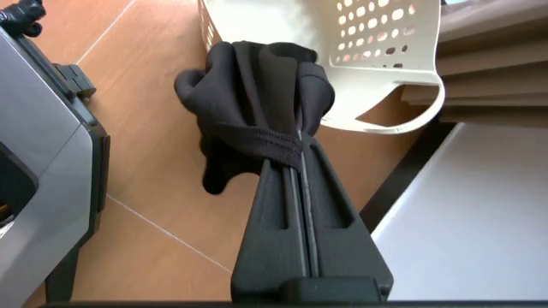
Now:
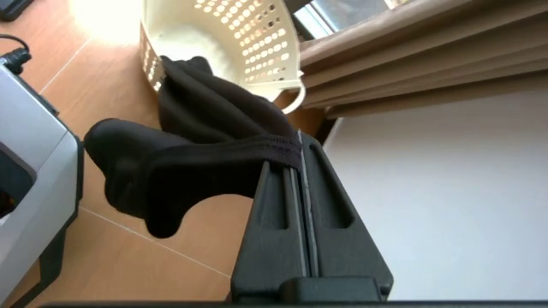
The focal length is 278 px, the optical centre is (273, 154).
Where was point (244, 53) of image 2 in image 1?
[341, 20]
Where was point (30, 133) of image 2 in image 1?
[31, 124]
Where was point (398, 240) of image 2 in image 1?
out of view
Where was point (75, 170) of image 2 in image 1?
[90, 175]
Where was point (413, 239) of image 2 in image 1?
out of view
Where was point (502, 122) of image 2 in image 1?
out of view
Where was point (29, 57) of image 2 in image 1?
[43, 12]
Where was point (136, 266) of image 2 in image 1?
[174, 273]
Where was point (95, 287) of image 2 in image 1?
[128, 289]
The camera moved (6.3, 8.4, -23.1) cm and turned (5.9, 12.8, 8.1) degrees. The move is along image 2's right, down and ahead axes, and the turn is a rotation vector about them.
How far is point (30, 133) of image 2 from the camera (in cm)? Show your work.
Match in image 1: (31, 124)
Lens distortion: small
With the camera's turn undone = (31, 124) rotated by (-5.9, -12.8, -8.1) degrees = (-108, 198)
Parallax in x = -108 - 30 = -138 px
Pixels from centre = -108 - 273 = -381 px
Depth = (focal length * move right - pixels from centre * move ahead) / parallax = (278 * 6.3 - (-381) * (-23.1)) / (-138) = (1751.4 - 8801.1) / (-138) = -7049.7 / (-138) = 51.1 cm
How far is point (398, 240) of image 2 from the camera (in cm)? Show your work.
Match in image 1: out of view, so can't triangulate
Depth by eye ≈ 70.8 cm
